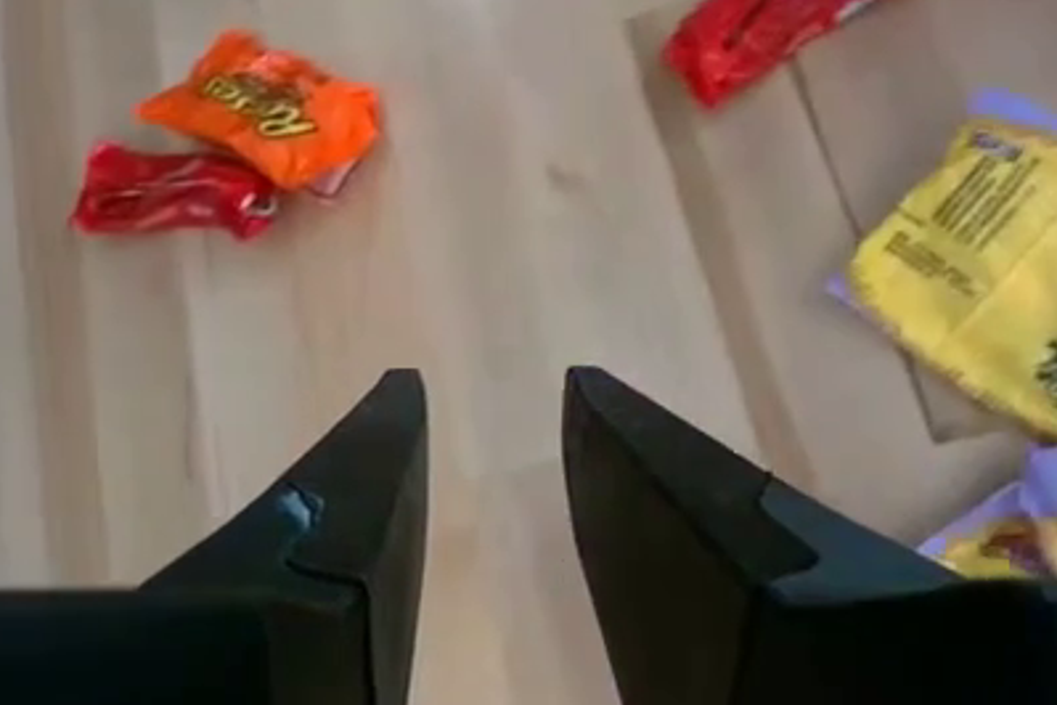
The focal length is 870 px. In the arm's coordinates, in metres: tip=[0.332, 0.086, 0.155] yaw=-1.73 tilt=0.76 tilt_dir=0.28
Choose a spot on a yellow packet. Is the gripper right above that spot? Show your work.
Yellow packet: pixel (1034, 274)
Going straight down, the gripper lands at: (676, 487)
Gap right in the image ≈ 0.094 m
Gap up in the image ≈ 0.050 m
Image right, in the arm's axes = (cos(yaw), sin(yaw)) = (cos(-1.73), sin(-1.73)) = (-0.159, -0.987)
Image up, in the arm's axes = (-sin(yaw), cos(yaw)) = (0.987, -0.159)
Move = gap right * image right + gap up * image up = 0.094 * (-0.159, -0.987) + 0.050 * (0.987, -0.159) = (0.034, -0.101) m
Goal = tip + move = (0.332, 0.086) + (0.034, -0.101) = (0.366, -0.015) m
Distance to move = sqrt(0.034^2 + (-0.101)^2) = 0.107 m
Lined up (within 0.02 m)? 0.107 >= 0.02, so no
